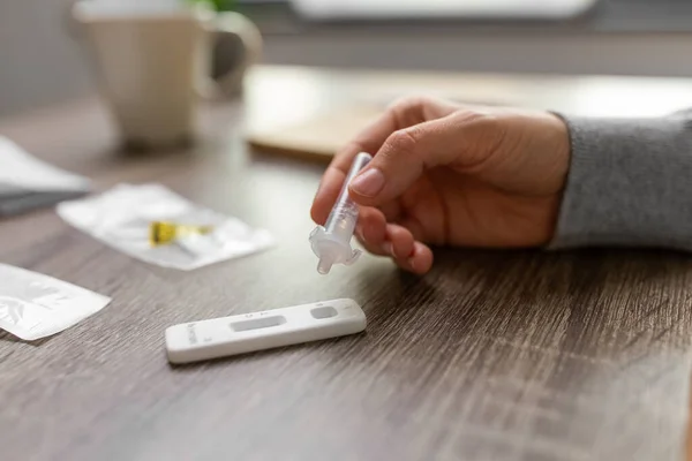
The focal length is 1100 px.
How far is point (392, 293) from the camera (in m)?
0.405
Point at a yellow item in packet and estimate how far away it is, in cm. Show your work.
Pixel: (173, 232)
Opposite edges: (149, 234), (212, 227)
Span in the image = sqrt((212 - 149)**2 + (234 - 227)**2) = 63 px
Actual span ~ 2.7 cm
Distance = focal length * actual span / span in the image = 1100 * 2.7 / 63 = 47.1 cm
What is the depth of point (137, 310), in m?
0.397
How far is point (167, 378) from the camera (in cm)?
35.1
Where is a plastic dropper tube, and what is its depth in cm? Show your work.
Pixel: (339, 226)
Opposite edges: (323, 274), (361, 152)
Span in the image = sqrt((361 - 323)**2 + (274 - 152)**2) = 128 px
Actual span ~ 4.6 cm
Distance = focal length * actual span / span in the image = 1100 * 4.6 / 128 = 39.5 cm
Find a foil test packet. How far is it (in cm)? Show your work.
Pixel: (163, 226)
Opposite edges: (57, 208), (271, 244)
Span in the image = sqrt((271 - 57)**2 + (244 - 208)**2) = 217 px
Actual span ~ 9.4 cm
Distance = focal length * actual span / span in the image = 1100 * 9.4 / 217 = 47.6 cm
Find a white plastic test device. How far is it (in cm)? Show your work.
Pixel: (263, 331)
Opposite edges: (166, 347), (365, 315)
Span in the image = sqrt((365 - 166)**2 + (347 - 315)**2) = 202 px
Actual span ~ 6.7 cm
Distance = focal length * actual span / span in the image = 1100 * 6.7 / 202 = 36.5 cm
